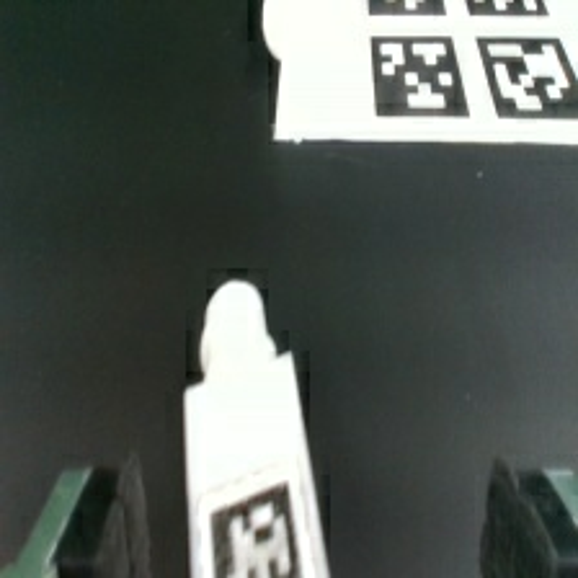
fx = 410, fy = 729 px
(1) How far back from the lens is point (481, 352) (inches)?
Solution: It's about 5.9 in away.
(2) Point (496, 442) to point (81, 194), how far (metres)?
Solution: About 0.187 m apart.
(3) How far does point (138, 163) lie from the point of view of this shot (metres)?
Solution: Roughly 0.203 m.
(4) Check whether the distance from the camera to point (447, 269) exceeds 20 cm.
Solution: No.
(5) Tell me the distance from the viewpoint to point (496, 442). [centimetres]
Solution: Roughly 13.6 cm.
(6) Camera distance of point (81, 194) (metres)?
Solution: I'd say 0.196 m.
